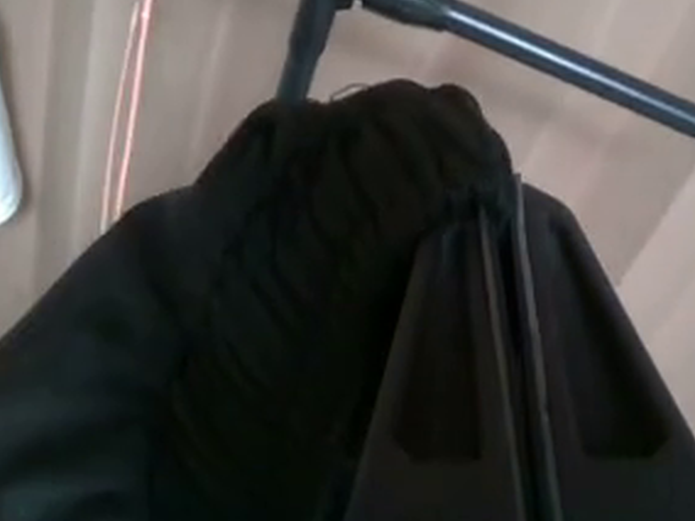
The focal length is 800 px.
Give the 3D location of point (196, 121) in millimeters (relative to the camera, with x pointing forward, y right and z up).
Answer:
(855, -156, 147)

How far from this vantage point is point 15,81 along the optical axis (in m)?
0.831

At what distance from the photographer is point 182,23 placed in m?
0.780

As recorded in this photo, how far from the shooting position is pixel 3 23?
0.794m

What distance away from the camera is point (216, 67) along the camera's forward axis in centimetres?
80.6

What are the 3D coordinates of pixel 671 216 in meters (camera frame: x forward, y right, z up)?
(0.784, 0.332, 0.045)

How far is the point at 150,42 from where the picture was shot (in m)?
0.802

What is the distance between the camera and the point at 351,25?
0.738 m

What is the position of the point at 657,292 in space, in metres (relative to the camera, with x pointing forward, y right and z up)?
(0.832, 0.335, -0.034)

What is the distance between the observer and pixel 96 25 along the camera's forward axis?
0.792 meters

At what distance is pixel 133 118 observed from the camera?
86.6cm

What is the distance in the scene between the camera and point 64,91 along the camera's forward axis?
0.839 metres

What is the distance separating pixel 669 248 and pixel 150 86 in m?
0.561
